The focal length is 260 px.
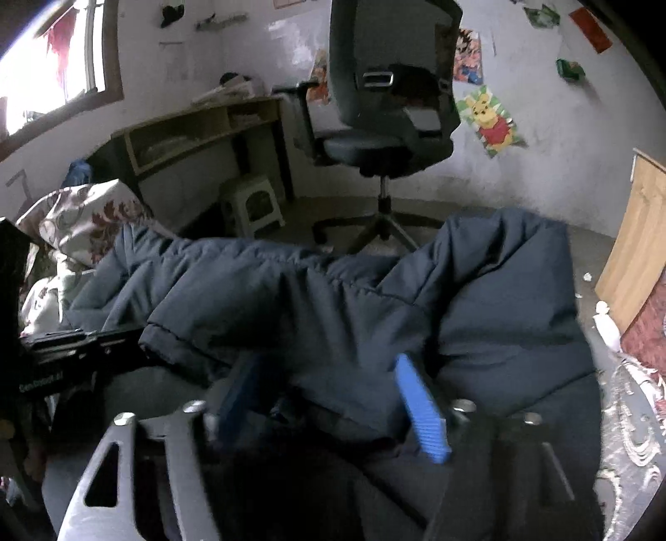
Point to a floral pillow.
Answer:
(83, 220)

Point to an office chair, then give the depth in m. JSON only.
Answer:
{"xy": [387, 137], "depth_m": 0.567}

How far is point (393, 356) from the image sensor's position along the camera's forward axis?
0.11 m

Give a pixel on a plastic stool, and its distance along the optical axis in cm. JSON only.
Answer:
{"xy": [249, 204], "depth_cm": 119.8}

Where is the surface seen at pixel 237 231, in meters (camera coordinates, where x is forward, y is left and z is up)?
(1.247, 0.472, 0.299)

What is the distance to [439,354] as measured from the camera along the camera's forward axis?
0.13 metres

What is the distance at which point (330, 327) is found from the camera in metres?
0.12

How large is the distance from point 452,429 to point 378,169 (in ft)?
2.34

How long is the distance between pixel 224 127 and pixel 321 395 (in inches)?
44.46

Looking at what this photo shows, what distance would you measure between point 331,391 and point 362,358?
21 mm

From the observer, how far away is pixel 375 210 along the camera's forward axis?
1.37 m

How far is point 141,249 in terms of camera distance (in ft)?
0.65

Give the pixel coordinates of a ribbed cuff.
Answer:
(166, 345)

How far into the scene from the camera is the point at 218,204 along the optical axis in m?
1.35

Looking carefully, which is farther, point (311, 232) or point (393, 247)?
point (311, 232)

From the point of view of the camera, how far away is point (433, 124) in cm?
54.7

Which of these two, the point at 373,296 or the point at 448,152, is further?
the point at 448,152

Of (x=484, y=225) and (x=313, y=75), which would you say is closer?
(x=484, y=225)

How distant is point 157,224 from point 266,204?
0.89 meters

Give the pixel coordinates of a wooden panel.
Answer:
(637,249)

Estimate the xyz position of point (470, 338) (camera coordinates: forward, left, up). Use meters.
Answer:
(0.124, -0.079, -0.028)

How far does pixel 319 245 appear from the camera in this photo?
3.844ft
